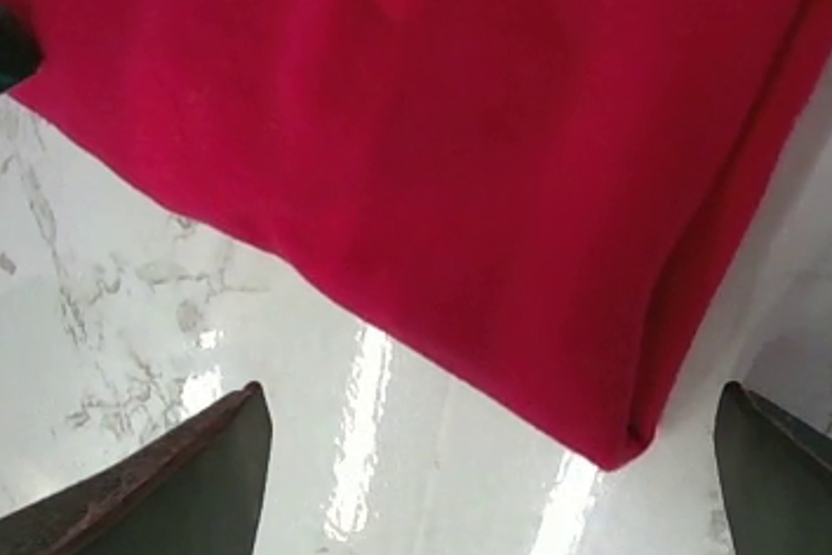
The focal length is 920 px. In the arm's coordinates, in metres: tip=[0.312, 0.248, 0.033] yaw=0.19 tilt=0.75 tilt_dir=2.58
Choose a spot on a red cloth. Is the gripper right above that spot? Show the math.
Red cloth: pixel (457, 12)
Going straight down, the gripper lands at: (506, 404)
Gap right in the image ≈ -0.008 m
Gap up in the image ≈ 0.062 m
Image right, in the arm's axes = (cos(yaw), sin(yaw)) = (cos(0.19), sin(0.19)) = (0.982, 0.189)
Image up, in the arm's axes = (-sin(yaw), cos(yaw)) = (-0.189, 0.982)
Move = gap right * image right + gap up * image up = -0.008 * (0.982, 0.189) + 0.062 * (-0.189, 0.982) = (-0.020, 0.059) m
New position = tip + move = (0.312, 0.248) + (-0.020, 0.059) = (0.292, 0.307) m
Distance to move = sqrt((-0.020)^2 + 0.059^2) = 0.062 m
Lined up (within 0.02 m)? 0.062 >= 0.02, so no
